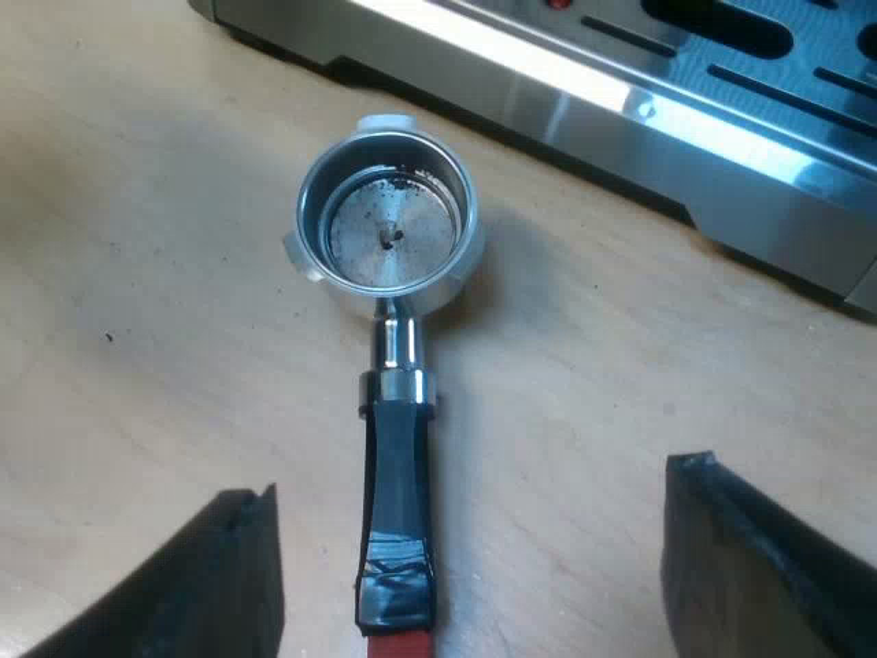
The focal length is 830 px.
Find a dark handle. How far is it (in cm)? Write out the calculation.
Position in the image: (393, 581)
Edge pixels: (363, 518), (429, 518)
Apparent span = 429 − 363 = 66 px
True span ≈ 2.1 cm
Distance from the camera = focal length × true span / apparent span = 830 × 2.1 / 66 = 26.4 cm
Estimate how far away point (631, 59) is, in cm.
29.8
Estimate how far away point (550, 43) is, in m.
0.305
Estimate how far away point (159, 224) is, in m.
0.347
